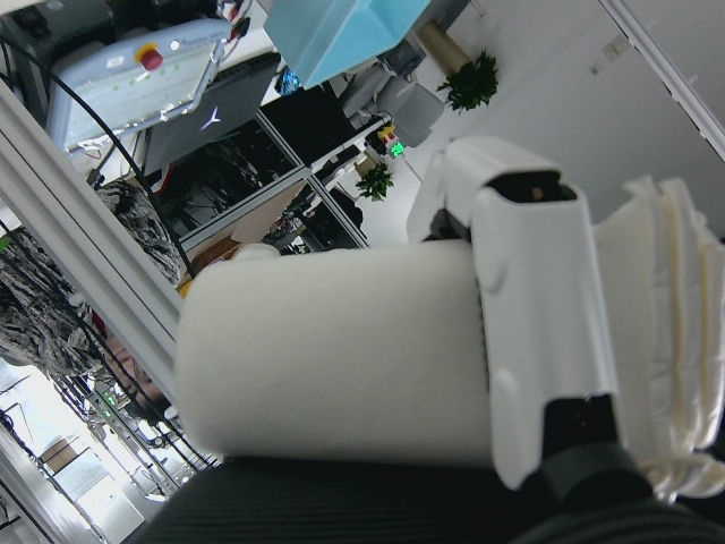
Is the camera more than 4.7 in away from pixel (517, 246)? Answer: no
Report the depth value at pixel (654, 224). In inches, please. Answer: 3.6 in
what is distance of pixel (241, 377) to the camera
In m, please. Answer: 0.105 m
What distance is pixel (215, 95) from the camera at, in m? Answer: 0.911 m
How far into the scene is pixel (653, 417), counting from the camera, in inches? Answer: 3.7 in
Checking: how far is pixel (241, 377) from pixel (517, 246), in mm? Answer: 59 mm
